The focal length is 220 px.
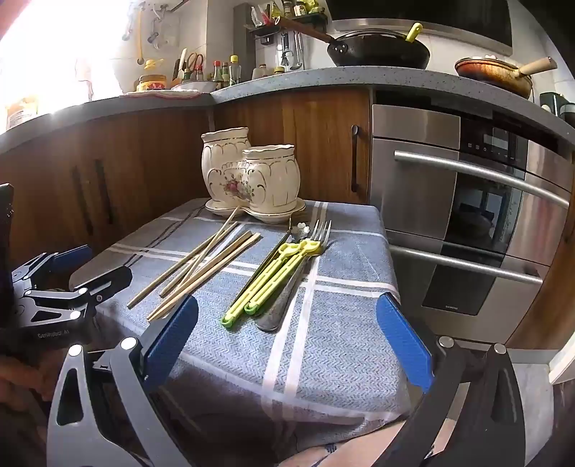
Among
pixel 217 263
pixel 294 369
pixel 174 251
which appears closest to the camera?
pixel 294 369

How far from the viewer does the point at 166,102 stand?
427mm

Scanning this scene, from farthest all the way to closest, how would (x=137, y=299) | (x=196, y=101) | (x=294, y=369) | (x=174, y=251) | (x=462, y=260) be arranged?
1. (x=196, y=101)
2. (x=462, y=260)
3. (x=174, y=251)
4. (x=137, y=299)
5. (x=294, y=369)

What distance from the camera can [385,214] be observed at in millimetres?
477

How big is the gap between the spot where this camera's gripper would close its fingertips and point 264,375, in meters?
0.059

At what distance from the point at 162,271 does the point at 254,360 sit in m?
0.172

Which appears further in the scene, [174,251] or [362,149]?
[362,149]

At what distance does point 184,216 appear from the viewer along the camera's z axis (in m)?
0.405

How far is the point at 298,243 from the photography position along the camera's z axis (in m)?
0.286

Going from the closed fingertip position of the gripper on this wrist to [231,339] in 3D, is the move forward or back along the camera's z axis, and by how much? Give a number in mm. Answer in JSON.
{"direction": "forward", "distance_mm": 26}

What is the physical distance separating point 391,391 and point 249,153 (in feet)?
1.030

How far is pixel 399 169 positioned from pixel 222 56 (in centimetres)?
108.6

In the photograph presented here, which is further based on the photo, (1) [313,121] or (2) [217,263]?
(1) [313,121]

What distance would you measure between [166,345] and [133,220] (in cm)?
51.2

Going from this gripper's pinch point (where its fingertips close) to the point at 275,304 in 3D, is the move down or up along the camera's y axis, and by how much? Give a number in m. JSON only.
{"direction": "down", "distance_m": 0.024}

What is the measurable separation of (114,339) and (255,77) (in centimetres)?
116.7

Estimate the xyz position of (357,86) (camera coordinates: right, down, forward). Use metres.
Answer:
(0.155, -0.319, 0.376)

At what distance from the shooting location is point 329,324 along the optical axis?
6.50 inches

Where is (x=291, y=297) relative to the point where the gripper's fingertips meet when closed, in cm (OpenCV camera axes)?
(0.5, 2.0, 6.8)

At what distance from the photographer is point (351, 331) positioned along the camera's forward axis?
0.510ft

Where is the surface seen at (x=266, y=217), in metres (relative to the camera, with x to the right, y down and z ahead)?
(-0.027, -0.027, 0.322)

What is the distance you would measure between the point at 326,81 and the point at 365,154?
0.185m

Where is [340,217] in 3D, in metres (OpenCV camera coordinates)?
(0.092, -0.031, 0.360)

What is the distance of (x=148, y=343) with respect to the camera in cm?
6.6

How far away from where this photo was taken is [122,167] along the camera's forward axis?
398 millimetres

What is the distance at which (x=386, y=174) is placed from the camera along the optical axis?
17.29 inches
